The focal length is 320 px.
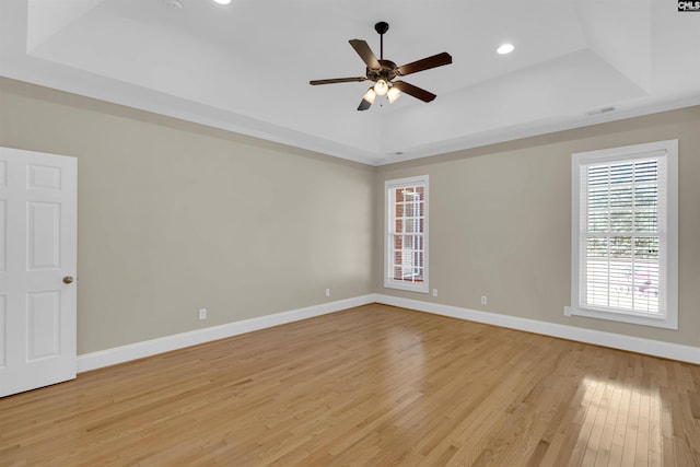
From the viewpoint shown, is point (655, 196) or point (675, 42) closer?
point (675, 42)

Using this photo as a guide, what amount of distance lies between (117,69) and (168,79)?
452mm

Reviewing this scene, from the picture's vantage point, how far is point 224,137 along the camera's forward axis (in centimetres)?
438

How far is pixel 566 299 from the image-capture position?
14.4ft

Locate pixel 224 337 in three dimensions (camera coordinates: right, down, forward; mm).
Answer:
(-1676, 1391, 4328)

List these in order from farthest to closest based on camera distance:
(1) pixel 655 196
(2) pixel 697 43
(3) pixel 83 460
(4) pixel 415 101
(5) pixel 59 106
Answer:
1. (4) pixel 415 101
2. (1) pixel 655 196
3. (5) pixel 59 106
4. (2) pixel 697 43
5. (3) pixel 83 460

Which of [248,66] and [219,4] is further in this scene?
[248,66]

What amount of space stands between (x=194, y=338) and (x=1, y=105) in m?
2.95

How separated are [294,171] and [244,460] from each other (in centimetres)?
403

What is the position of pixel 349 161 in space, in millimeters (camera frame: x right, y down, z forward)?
(-10, -1375, 6160)

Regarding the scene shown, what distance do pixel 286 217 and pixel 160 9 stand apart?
2.87 meters

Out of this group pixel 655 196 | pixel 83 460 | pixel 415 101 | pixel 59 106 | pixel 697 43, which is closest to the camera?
pixel 83 460

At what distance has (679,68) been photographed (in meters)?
3.00

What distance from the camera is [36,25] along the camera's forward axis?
2.58m

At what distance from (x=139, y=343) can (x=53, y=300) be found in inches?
37.7

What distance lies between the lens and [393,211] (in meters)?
6.58

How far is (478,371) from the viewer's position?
3.33 metres

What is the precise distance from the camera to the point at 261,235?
15.7 feet

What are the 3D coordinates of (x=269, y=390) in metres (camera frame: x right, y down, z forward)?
(-0.72, 1.41, 2.90)

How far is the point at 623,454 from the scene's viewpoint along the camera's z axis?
2070 mm

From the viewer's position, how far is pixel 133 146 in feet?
11.8

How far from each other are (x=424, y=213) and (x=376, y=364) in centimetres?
320

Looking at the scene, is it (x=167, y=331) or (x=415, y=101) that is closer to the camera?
(x=167, y=331)
